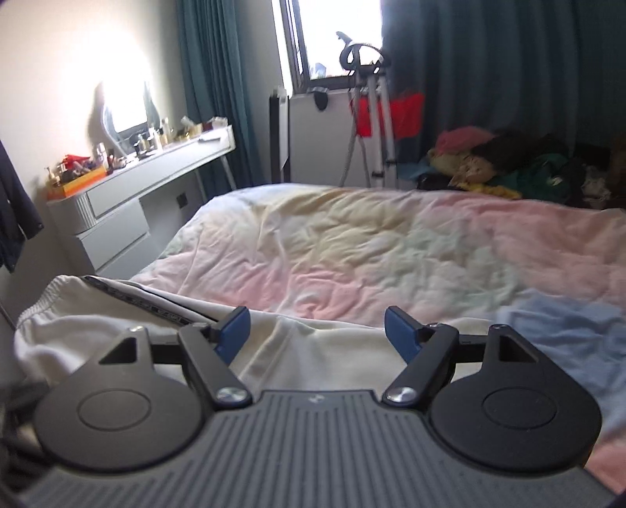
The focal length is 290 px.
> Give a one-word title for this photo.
Bedroom
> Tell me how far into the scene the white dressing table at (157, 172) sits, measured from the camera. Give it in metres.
1.35
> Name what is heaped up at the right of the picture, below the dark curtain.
A pile of clothes
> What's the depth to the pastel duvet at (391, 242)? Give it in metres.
0.49
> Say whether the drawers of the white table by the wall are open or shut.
The drawers look shut.
